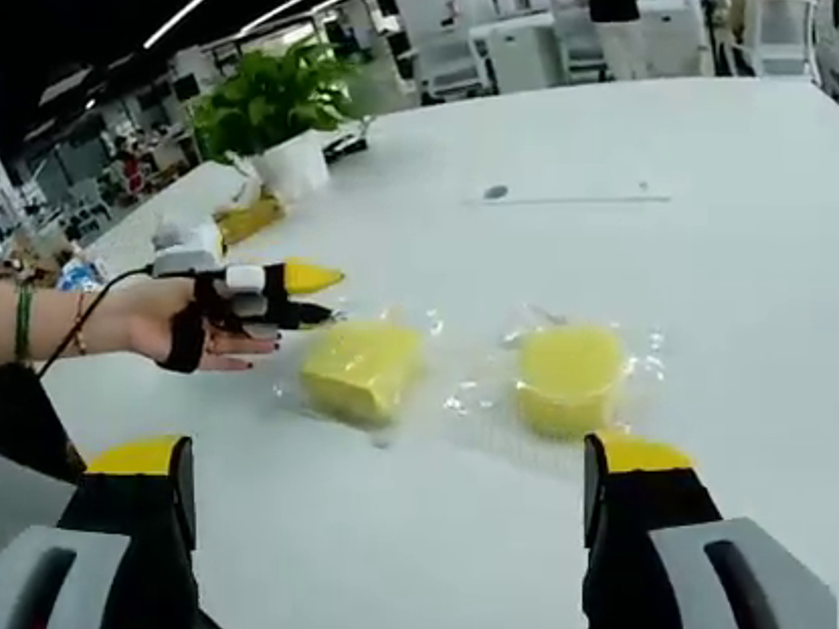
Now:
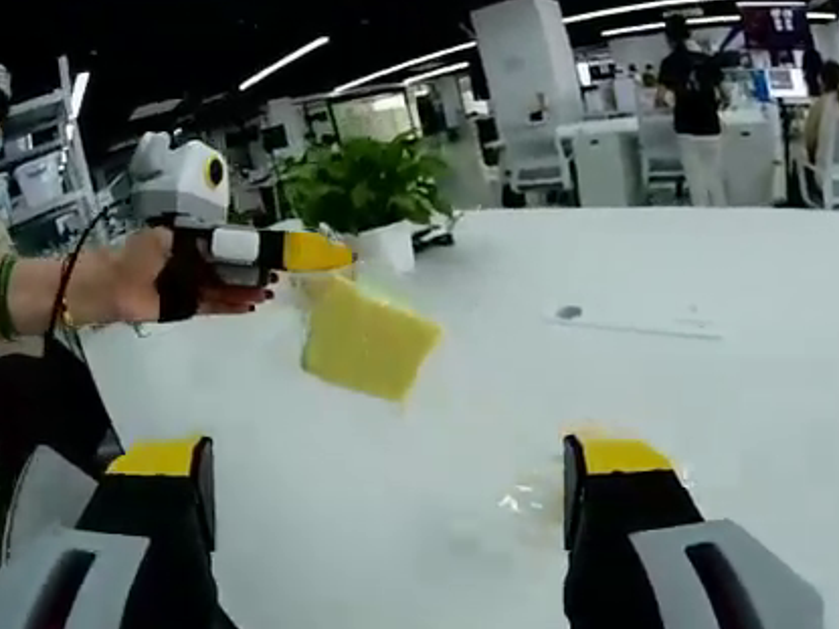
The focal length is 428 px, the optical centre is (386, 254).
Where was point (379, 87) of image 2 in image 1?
[285, 20]
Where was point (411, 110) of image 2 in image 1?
[321, 37]
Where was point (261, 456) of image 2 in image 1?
[191, 402]
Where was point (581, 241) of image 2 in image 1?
[503, 125]
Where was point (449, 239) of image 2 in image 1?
[363, 144]
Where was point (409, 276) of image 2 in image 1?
[325, 188]
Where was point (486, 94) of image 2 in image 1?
[394, 8]
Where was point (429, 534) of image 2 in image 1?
[372, 457]
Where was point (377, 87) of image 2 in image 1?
[283, 21]
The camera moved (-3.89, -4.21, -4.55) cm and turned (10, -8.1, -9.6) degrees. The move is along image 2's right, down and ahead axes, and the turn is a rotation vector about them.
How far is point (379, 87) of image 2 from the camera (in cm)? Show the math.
Same point in image 1: (285, 20)
Lens distortion: too large to triangulate
Depth by eye: about 573.4 cm
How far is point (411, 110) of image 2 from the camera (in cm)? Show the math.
Same point in image 1: (321, 37)
Lens distortion: too large to triangulate
Depth by eye: about 573.8 cm
